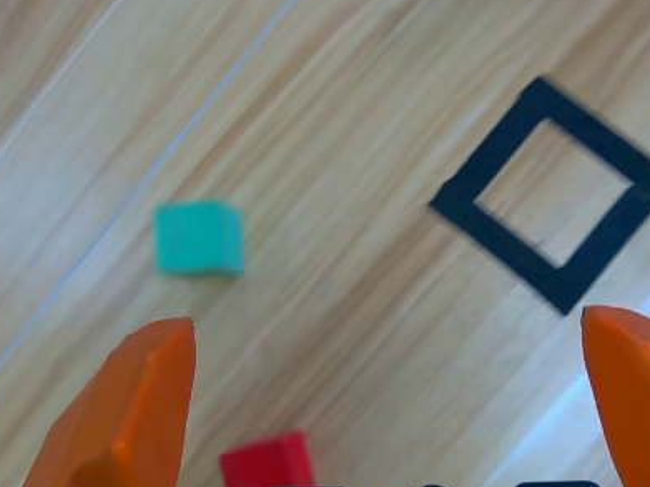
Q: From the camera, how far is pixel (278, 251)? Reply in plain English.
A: The range from the camera to pixel (278, 251) is 16.1 inches.
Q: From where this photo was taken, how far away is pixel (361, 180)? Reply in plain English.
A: The depth of pixel (361, 180) is 16.0 inches.
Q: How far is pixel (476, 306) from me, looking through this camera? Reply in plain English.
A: In camera coordinates, pixel (476, 306) has a depth of 14.9 inches.
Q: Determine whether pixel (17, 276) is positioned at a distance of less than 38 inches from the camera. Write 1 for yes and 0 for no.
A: 1
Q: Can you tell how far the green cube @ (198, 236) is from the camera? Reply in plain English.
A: From the look of it, the green cube @ (198, 236) is 15.0 inches from the camera.
